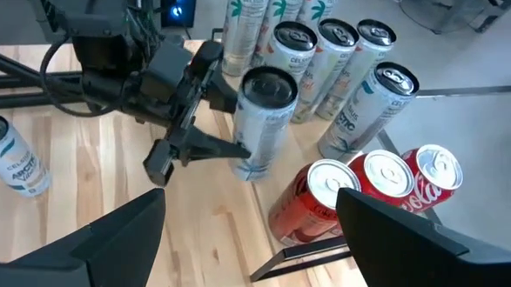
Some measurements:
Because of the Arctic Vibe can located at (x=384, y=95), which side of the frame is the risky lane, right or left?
right

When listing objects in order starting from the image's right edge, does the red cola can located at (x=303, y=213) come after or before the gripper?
before

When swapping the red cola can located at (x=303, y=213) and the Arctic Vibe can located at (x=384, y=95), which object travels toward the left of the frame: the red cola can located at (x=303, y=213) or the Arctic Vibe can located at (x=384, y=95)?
the Arctic Vibe can

